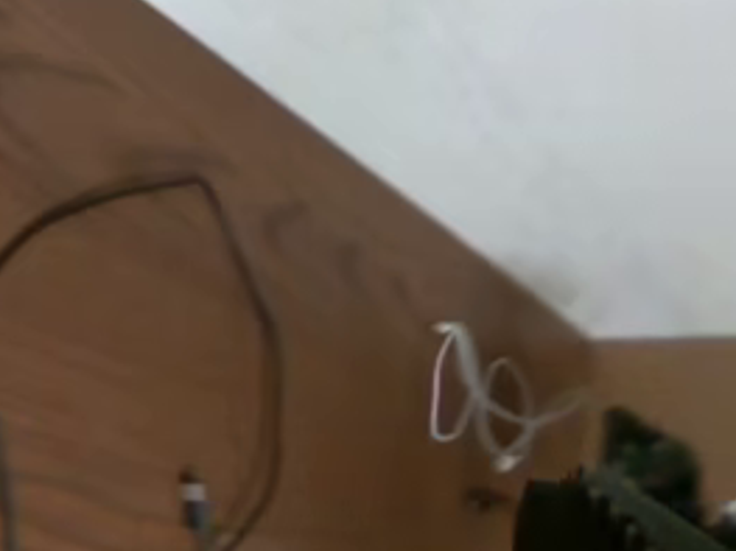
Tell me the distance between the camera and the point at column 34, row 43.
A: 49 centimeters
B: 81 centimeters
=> A
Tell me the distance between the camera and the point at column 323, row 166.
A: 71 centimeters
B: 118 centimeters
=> A
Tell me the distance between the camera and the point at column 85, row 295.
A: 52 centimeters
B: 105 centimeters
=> A
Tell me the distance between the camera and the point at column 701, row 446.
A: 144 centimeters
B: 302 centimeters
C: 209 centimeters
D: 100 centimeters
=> D
